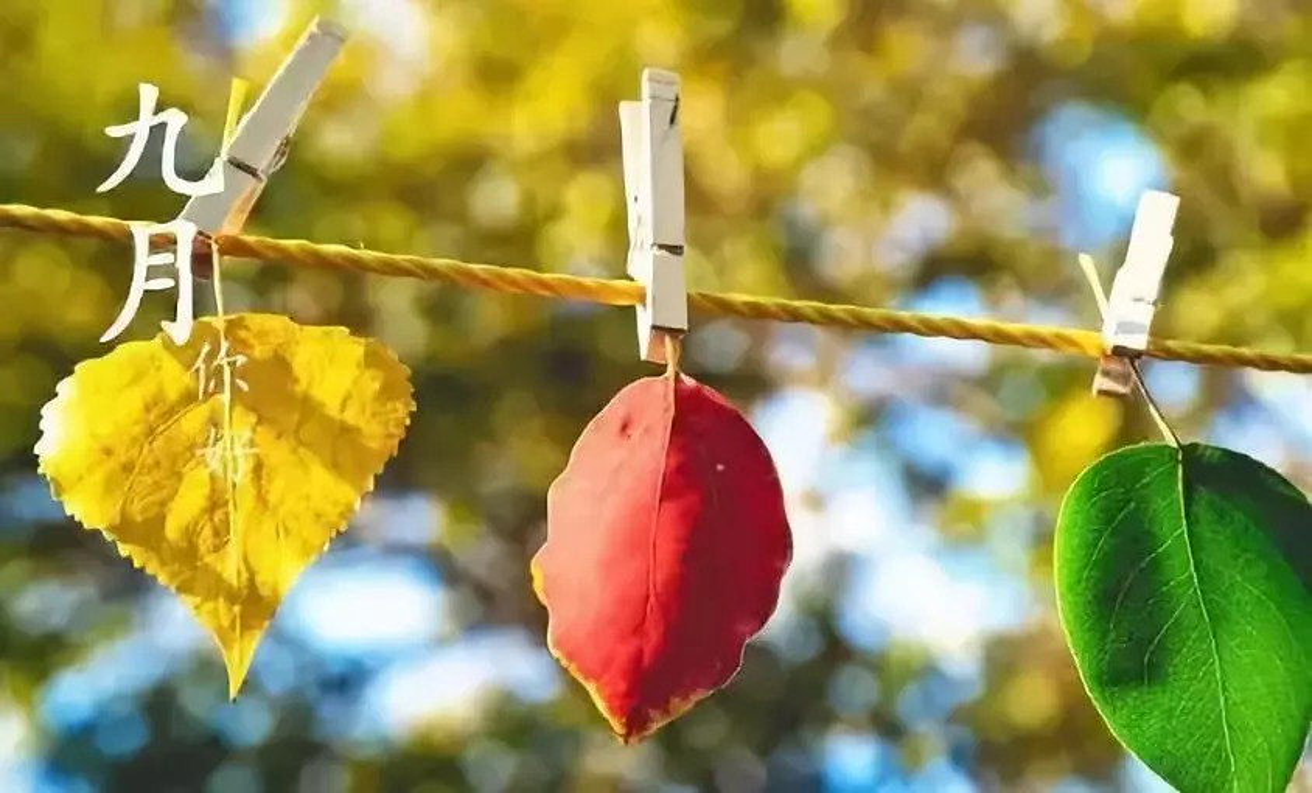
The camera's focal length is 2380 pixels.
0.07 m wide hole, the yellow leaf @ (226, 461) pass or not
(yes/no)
Yes

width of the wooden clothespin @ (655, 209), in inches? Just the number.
0.3

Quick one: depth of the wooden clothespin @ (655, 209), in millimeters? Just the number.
368

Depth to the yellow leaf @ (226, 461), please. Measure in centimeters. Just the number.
36.3

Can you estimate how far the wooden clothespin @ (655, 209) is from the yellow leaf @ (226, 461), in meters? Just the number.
0.076

